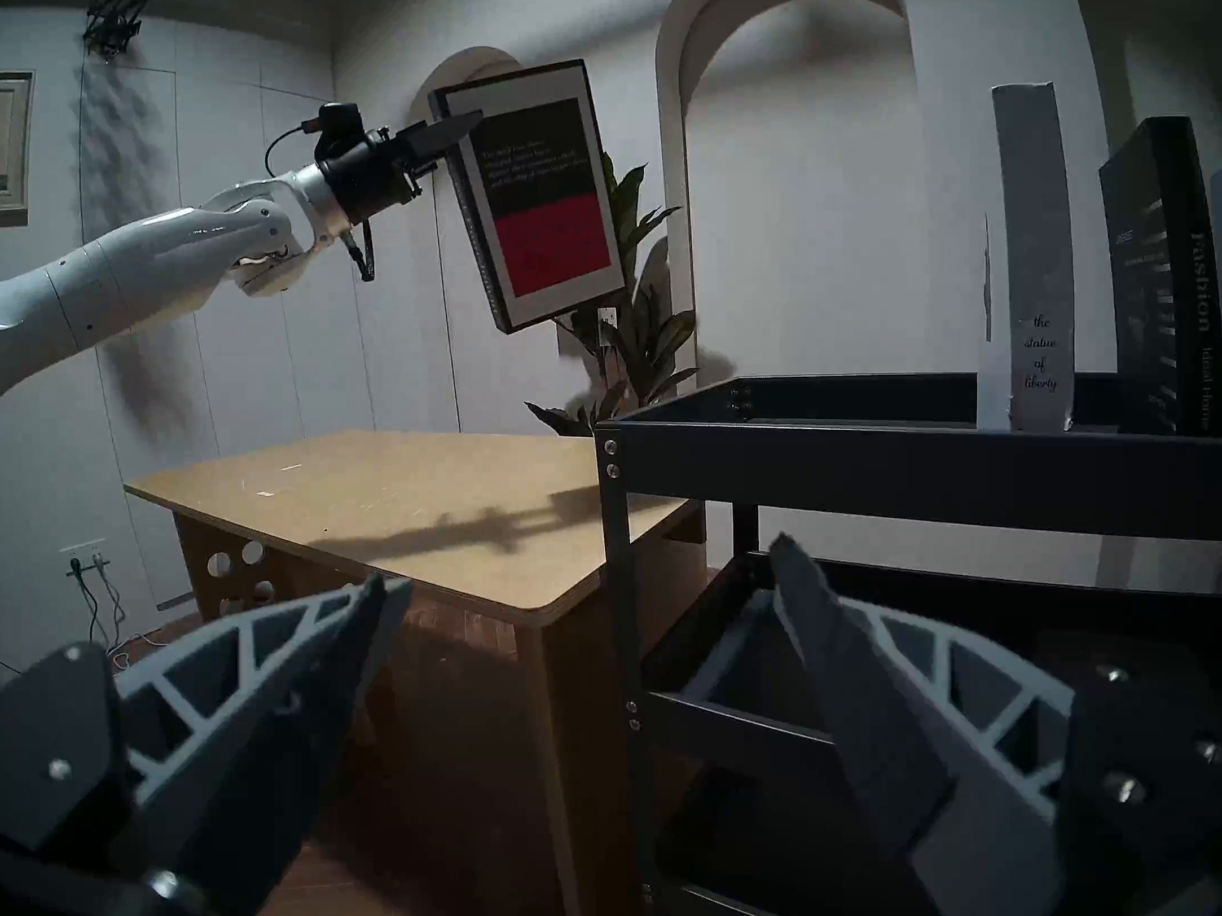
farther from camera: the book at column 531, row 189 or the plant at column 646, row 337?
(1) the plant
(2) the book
1
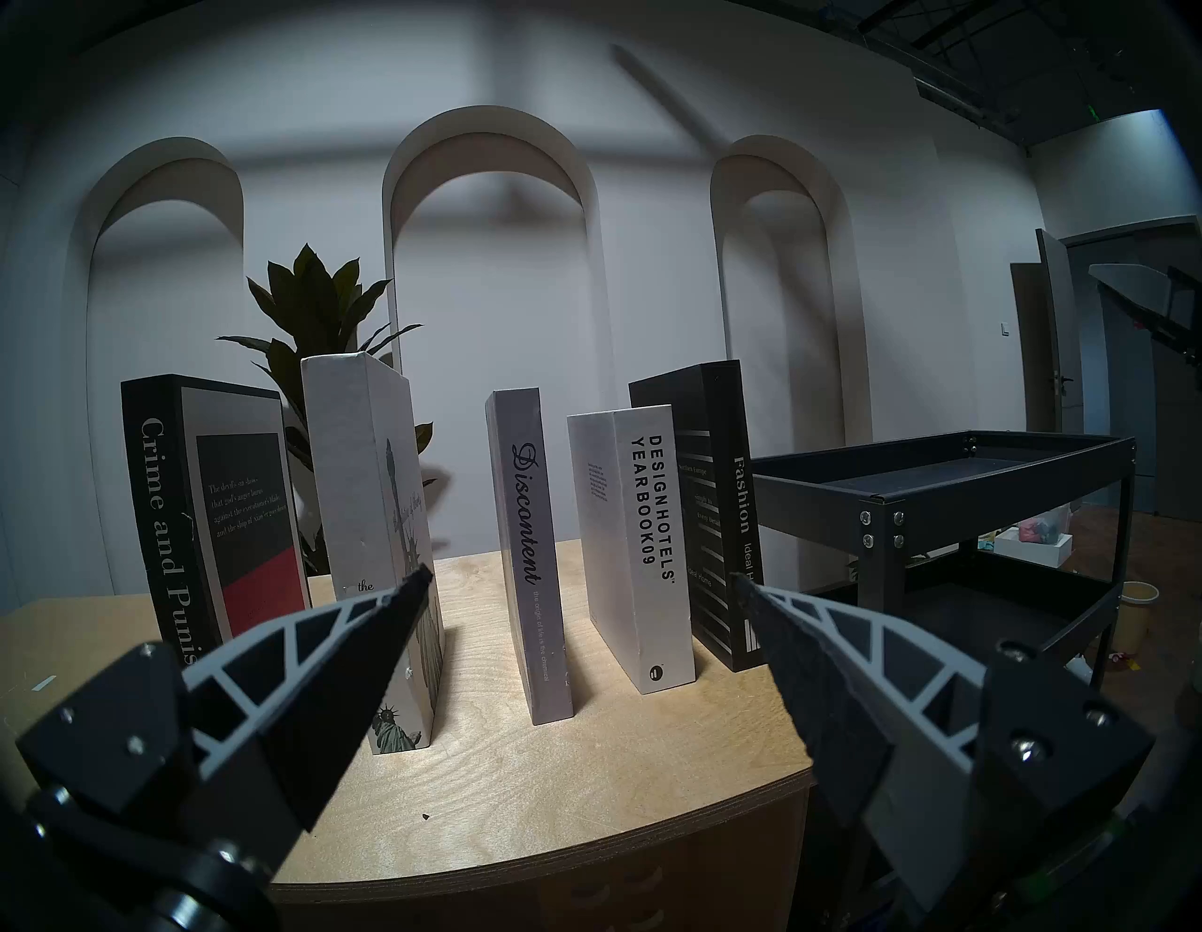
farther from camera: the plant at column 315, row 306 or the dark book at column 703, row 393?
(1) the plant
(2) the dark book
1
